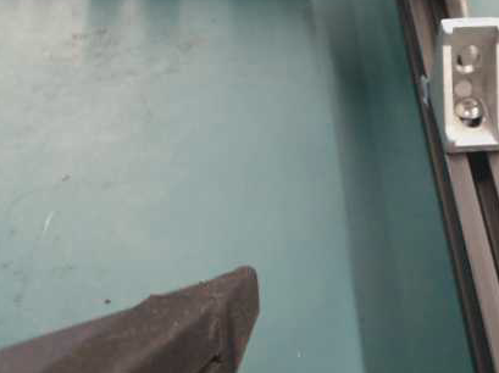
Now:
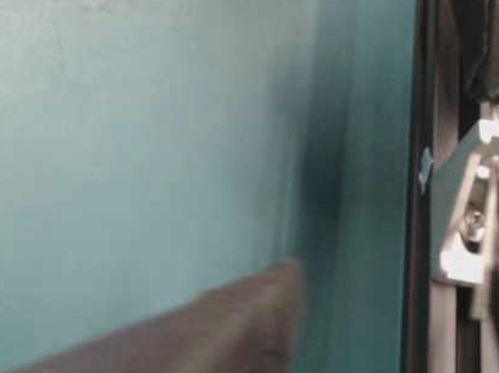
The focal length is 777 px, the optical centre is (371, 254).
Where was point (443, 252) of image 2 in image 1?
[447, 127]
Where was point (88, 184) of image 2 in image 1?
[186, 182]
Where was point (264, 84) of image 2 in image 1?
[298, 90]
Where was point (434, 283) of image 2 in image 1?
[449, 156]
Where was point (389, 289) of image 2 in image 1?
[431, 202]
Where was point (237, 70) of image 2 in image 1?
[276, 86]
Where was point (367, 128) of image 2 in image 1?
[385, 100]
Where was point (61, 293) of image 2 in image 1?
[183, 253]
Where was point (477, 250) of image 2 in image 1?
[475, 124]
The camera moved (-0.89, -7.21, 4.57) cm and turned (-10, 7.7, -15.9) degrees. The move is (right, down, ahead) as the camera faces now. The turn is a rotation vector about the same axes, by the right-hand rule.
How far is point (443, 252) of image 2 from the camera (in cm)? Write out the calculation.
Match in image 1: (447, 127)
Lens distortion: small
Corrected for the turn = (447, 127) rotated by (10, -7.7, 15.9) degrees = (397, -2)
Shift in y = -2 - 252 = -254 px
Pixels from centre = -2 - 254 = -256 px
Depth = (focal length * move down - pixels from centre * move ahead) / shift = (777 * (-7.21) - (-256) * 4.57) / (-254) = (-5602.17 - (-1169.92)) / (-254) = -4432.25 / (-254) = 17.4 cm
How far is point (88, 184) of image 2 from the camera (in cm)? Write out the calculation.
Match in image 1: (186, 182)
Lens distortion: small
Corrected for the turn = (186, 182) rotated by (10, -7.7, 15.9) degrees = (112, -31)
Shift in y = -31 - 184 = -215 px
Pixels from centre = -31 - 254 = -285 px
Depth = (focal length * move down - pixels from centre * move ahead) / shift = (777 * (-7.21) - (-285) * 4.57) / (-215) = (-5602.17 - (-1302.45)) / (-215) = -4299.72 / (-215) = 20.0 cm
